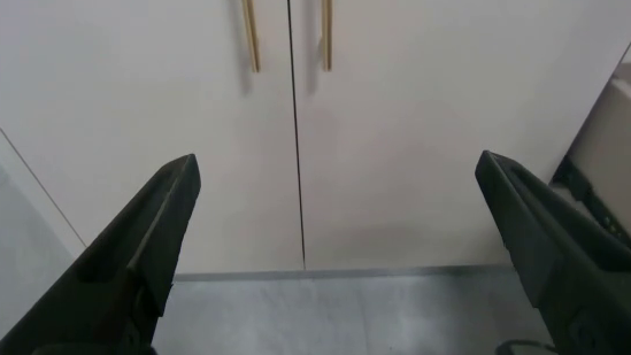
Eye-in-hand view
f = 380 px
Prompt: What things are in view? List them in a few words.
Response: White cabinet doors, gold handles, grey floor, black gripper fingers

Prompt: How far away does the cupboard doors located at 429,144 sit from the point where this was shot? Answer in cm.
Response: 55.8 centimetres.

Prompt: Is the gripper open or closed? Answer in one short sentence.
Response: The gripper is open.

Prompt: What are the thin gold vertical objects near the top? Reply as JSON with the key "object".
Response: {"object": "door handles"}

